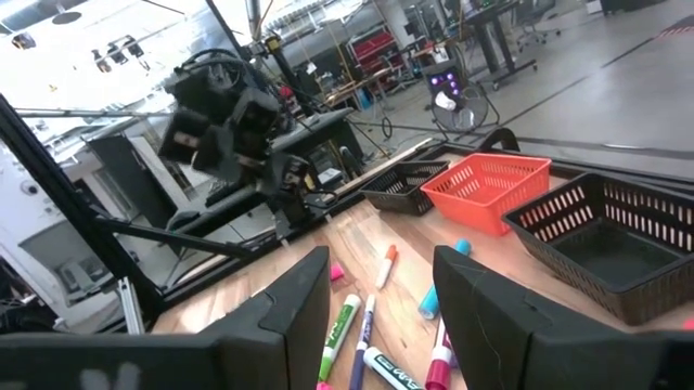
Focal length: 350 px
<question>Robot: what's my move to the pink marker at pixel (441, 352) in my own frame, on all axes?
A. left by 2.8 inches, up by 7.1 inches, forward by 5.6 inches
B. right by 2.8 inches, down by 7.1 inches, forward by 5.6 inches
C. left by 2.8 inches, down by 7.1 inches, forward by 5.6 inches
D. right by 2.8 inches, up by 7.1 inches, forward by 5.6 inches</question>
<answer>B. right by 2.8 inches, down by 7.1 inches, forward by 5.6 inches</answer>
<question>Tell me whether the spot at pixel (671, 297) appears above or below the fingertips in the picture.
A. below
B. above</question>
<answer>A. below</answer>
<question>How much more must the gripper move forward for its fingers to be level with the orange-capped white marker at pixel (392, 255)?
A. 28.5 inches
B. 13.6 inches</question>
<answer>B. 13.6 inches</answer>
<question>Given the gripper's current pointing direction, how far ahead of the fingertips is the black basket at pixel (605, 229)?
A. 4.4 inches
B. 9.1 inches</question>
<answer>B. 9.1 inches</answer>
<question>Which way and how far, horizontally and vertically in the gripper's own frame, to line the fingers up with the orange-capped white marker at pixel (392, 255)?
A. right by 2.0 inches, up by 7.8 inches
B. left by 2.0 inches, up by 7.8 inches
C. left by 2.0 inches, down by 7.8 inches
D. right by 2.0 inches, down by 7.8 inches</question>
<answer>D. right by 2.0 inches, down by 7.8 inches</answer>
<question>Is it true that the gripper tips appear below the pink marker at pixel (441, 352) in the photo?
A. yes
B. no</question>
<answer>B. no</answer>
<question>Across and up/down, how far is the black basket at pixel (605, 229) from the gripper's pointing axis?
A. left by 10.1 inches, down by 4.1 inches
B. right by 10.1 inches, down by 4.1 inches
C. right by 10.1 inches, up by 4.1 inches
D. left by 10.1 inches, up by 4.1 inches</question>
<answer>B. right by 10.1 inches, down by 4.1 inches</answer>
